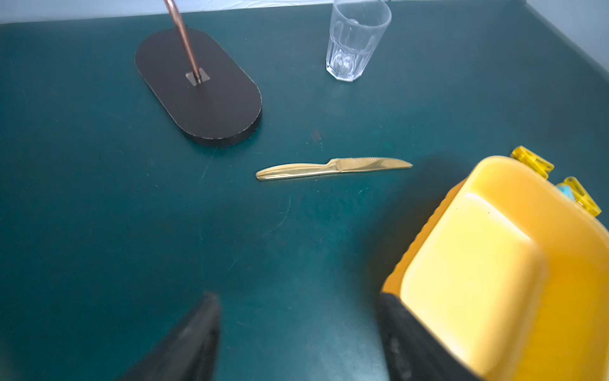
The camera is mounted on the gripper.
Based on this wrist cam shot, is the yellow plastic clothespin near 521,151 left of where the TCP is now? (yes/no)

No.

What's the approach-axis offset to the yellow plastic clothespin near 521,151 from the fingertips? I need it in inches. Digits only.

10.0

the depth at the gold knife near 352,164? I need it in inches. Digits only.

11.6

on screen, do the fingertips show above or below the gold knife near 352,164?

Below.

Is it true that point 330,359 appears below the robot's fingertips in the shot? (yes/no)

Yes.

